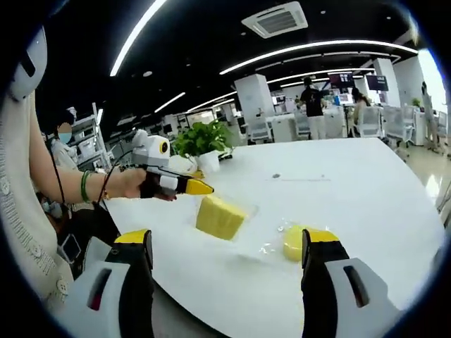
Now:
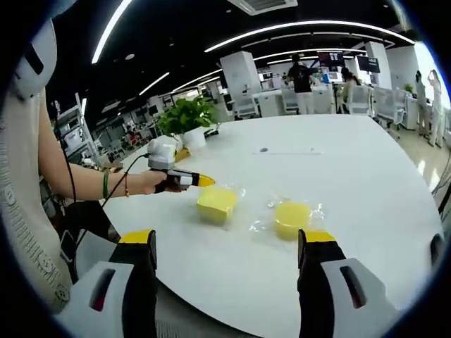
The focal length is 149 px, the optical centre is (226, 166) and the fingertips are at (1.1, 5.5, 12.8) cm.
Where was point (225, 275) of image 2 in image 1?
[232, 292]
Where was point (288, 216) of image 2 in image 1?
[297, 239]
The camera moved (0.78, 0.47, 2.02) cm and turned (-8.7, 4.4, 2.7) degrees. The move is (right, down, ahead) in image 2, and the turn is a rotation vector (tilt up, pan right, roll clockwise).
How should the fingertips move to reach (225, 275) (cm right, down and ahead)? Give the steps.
In image 1: (232, 292)
Lens distortion: too large to triangulate
Estimated depth: about 22.9 cm
Right of the camera: about -0.1 cm
Down from the camera: about 20.9 cm
Offset = (right, down, depth) - fingertips = (-0.1, 20.9, 22.9) - (1.1, 5.5, 12.8) = (-1.2, 15.4, 10.1) cm
If I closed now, would that point be between the fingertips? no
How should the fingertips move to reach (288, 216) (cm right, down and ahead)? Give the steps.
In image 1: (297, 239)
Lens distortion: too large to triangulate
Estimated depth: about 26.7 cm
Right of the camera: about 12.3 cm
Down from the camera: about 9.9 cm
Offset = (right, down, depth) - fingertips = (12.3, 9.9, 26.7) - (1.1, 5.5, 12.8) = (11.2, 4.4, 13.9) cm
If I closed now, would that point be between the fingertips? no
